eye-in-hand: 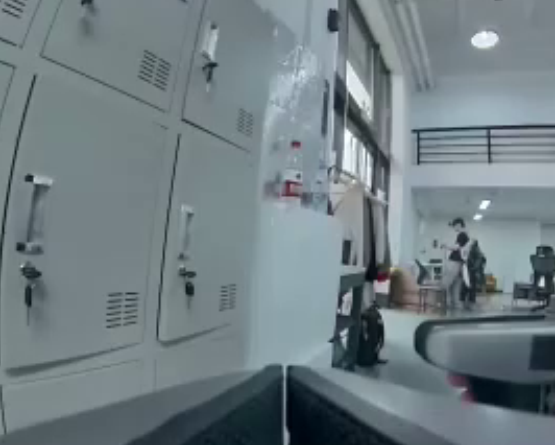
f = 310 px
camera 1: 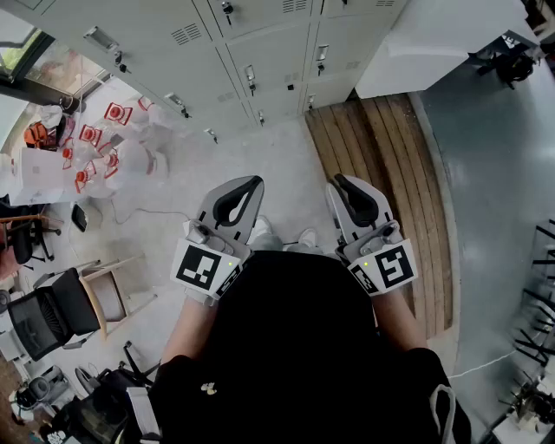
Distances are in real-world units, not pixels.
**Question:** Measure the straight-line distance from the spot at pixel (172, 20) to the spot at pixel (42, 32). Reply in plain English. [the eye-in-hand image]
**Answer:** Close to 287 mm.

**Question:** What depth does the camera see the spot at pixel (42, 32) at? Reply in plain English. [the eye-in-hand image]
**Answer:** 369 mm from the camera.

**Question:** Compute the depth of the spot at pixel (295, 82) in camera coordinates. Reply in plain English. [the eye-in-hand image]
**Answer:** Its depth is about 1141 mm.

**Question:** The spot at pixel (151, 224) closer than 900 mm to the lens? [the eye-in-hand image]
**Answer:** yes

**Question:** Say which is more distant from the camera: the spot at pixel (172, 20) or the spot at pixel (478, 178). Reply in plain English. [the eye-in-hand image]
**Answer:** I'd go with the spot at pixel (478, 178).

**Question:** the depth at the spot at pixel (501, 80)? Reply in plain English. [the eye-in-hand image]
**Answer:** About 4837 mm from the camera.

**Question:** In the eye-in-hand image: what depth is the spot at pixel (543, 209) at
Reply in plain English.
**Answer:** Its depth is about 4356 mm.

